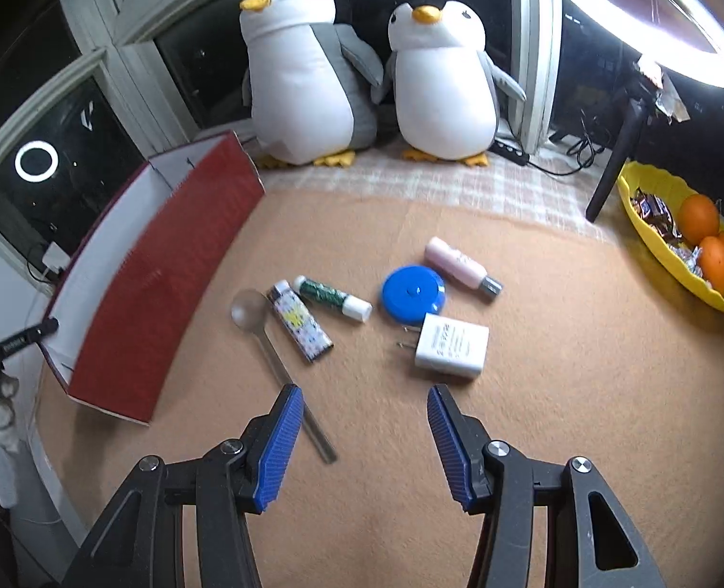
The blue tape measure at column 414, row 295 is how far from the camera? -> 0.226 m.
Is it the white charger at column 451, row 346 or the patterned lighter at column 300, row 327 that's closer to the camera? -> The white charger.
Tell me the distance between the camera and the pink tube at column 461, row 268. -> 0.228 m.
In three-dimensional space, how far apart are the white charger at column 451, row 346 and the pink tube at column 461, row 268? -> 0.071 m.
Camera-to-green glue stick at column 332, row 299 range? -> 0.238 m.
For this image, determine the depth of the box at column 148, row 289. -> 0.215 m.
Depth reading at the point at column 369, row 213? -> 0.302 m.
